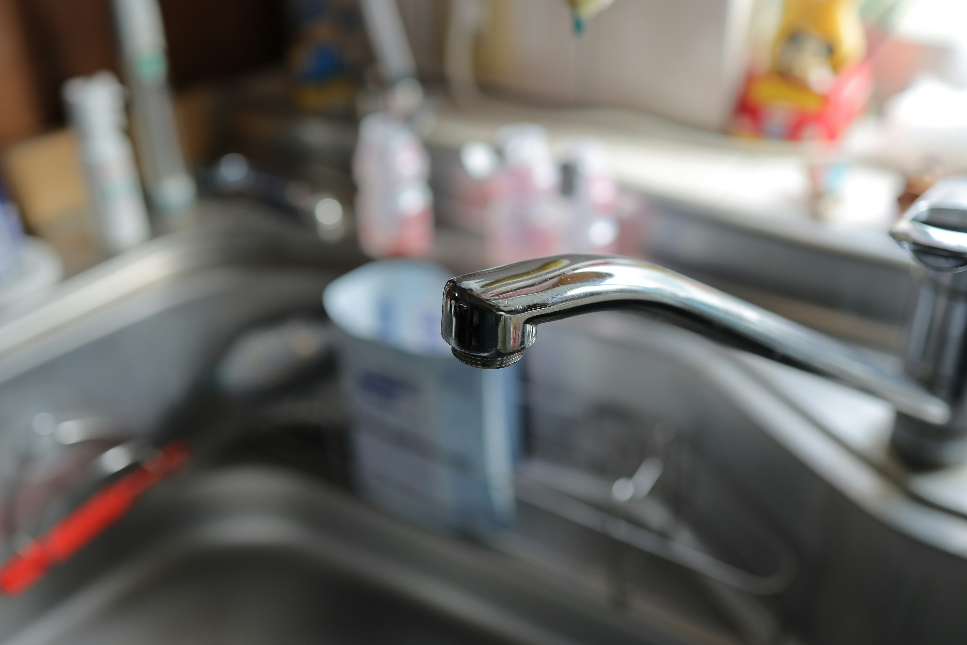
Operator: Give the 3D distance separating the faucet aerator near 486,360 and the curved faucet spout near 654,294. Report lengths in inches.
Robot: 2.3
